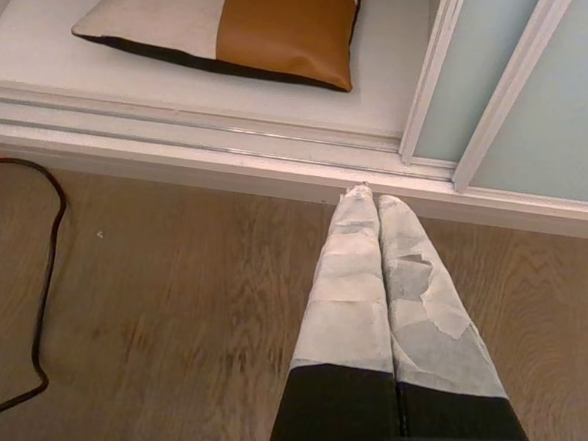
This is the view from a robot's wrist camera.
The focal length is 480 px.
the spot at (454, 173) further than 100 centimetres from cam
no
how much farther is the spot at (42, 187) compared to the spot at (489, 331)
12.5 centimetres
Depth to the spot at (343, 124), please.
79.2 centimetres
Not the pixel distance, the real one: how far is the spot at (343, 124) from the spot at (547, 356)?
48.8 centimetres
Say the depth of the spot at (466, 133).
67.3 centimetres
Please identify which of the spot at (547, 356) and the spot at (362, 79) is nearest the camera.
the spot at (547, 356)
